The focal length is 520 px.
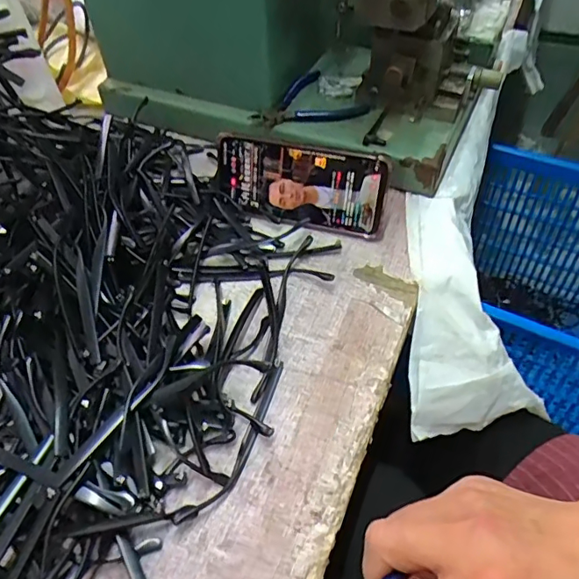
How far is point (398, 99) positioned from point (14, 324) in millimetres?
427

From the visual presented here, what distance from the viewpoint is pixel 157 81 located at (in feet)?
2.003

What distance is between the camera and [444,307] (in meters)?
0.457

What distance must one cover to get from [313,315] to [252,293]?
0.059 meters

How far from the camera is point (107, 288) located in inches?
16.61

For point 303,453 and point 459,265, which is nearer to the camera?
point 303,453

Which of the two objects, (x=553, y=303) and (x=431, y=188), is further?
(x=553, y=303)

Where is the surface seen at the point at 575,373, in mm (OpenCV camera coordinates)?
(472, 138, 866)

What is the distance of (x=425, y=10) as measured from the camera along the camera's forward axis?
0.455 metres

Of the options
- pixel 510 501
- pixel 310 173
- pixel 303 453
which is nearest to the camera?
pixel 510 501

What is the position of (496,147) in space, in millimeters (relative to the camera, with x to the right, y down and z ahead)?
(461, -315, 1165)

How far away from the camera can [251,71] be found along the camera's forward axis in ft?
1.771

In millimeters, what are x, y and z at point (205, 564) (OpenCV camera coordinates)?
(-51, 168, 320)

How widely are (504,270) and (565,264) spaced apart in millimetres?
142

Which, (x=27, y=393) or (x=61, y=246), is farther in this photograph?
(x=61, y=246)

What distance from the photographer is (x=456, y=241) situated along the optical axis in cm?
48.7

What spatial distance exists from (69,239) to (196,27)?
0.264 metres

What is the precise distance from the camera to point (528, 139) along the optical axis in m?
1.789

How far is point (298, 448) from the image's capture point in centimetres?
36.7

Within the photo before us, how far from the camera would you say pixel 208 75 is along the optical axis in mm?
574

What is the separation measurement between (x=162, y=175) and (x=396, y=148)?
0.251 meters

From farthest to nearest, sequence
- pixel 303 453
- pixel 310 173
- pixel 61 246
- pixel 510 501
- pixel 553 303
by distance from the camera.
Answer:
pixel 553 303 → pixel 310 173 → pixel 61 246 → pixel 303 453 → pixel 510 501

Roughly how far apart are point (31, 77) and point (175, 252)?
254 millimetres
